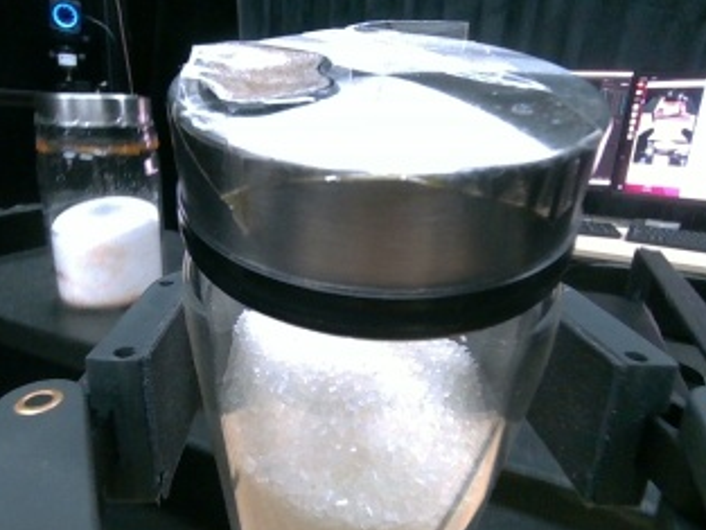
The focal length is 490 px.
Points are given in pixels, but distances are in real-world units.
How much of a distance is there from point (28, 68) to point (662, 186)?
1.861m

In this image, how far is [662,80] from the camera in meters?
1.603

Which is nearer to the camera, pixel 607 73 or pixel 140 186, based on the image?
pixel 140 186

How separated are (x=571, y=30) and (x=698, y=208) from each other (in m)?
0.765

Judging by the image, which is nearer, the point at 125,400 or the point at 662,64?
the point at 125,400

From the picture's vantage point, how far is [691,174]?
1.578 m

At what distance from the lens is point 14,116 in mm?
1117

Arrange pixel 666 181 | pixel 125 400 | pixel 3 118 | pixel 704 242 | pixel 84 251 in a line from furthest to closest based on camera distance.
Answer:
pixel 666 181, pixel 704 242, pixel 3 118, pixel 84 251, pixel 125 400

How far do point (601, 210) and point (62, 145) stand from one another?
74.09 inches

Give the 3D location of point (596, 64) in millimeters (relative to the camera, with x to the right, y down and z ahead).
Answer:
(869, -722, 1830)

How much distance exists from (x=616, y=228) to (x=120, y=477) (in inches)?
68.72

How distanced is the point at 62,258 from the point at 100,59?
4.127 feet

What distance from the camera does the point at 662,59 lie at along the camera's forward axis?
1751 mm

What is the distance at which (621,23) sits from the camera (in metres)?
1.780

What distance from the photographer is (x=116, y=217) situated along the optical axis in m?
0.231

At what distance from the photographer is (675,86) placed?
1.583 m

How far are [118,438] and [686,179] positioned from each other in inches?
73.69

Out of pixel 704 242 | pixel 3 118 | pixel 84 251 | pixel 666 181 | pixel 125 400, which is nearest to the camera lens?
pixel 125 400

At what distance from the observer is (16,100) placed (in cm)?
111.9

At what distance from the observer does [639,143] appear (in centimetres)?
166.2

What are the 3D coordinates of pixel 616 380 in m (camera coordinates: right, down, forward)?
(0.036, 0.016, 0.071)

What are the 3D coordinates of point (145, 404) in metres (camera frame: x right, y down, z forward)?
(-0.029, 0.020, 0.067)
